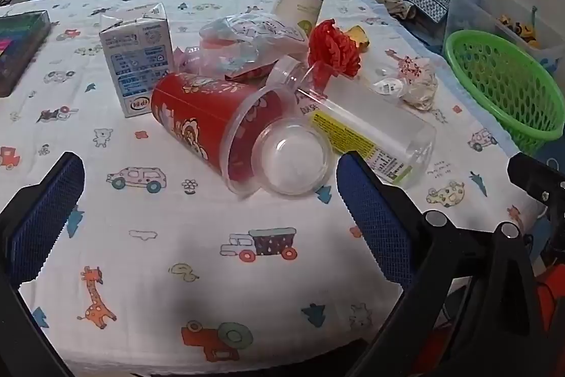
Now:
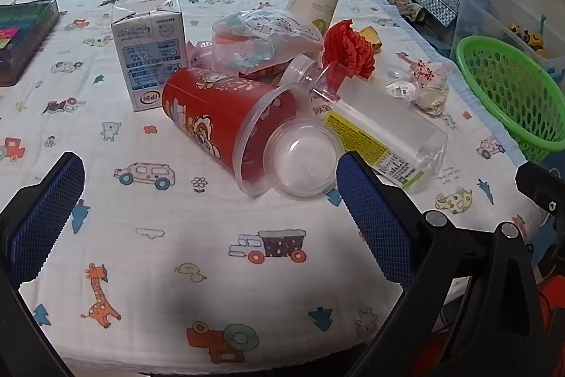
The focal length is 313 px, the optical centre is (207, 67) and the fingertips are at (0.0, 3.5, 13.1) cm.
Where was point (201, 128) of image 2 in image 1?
[189, 131]
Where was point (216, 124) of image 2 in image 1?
[203, 127]
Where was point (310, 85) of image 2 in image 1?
[295, 85]
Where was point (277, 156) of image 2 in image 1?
[264, 156]
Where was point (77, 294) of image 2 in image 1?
[74, 296]
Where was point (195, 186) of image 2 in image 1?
[186, 188]
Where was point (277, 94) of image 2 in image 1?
[261, 94]
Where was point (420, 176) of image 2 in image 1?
[409, 171]
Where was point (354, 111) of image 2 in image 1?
[341, 110]
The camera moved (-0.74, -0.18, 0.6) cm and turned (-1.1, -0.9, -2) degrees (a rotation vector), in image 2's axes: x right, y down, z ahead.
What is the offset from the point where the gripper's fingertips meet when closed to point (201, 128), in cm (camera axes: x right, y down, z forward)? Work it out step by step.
Match in image 1: (189, 131)
Lens distortion: small
With the camera's turn undone = (189, 131) rotated by (1.1, 0.9, 2) degrees = (192, 124)
Shift in x = 192 - 201 = -9 px, too small to triangulate
Depth ≈ 23.5 cm
Right of the camera = (x - centre x) × depth / focal length = (201 - 207) × 23.5 / 313 = -0.5 cm
Down from the camera = (y - centre y) × depth / focal length = (128 - 67) × 23.5 / 313 = 4.6 cm
From the fingertips = (right, down, depth) - fingertips = (-0.5, 4.6, 23.5) - (0.0, 3.5, 13.1) = (-0.5, 1.1, 10.4) cm
Would closing now pinch that exact spot? no
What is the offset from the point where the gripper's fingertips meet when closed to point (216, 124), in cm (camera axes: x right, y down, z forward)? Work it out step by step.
Match in image 1: (203, 127)
Lens distortion: small
With the camera's turn undone = (203, 127) rotated by (1.1, 0.9, 2) degrees = (206, 121)
Shift in x = 206 - 216 = -10 px
Pixels from centre = 206 - 207 = -1 px
Depth = (focal length × move right - pixels from centre × move ahead) / shift = (313 × (-0.74) - (-1) × 0.6) / (-10) = (-231.62 - (-0.6)) / (-10) = -231.02 / (-10) = 23.1 cm
Right of the camera = (x - centre x) × depth / focal length = (216 - 207) × 23.1 / 313 = 0.7 cm
Down from the camera = (y - centre y) × depth / focal length = (124 - 67) × 23.1 / 313 = 4.2 cm
From the fingertips = (right, down, depth) - fingertips = (0.7, 4.2, 23.1) - (0.0, 3.5, 13.1) = (0.7, 0.7, 10.0) cm
Would closing now pinch that exact spot? no
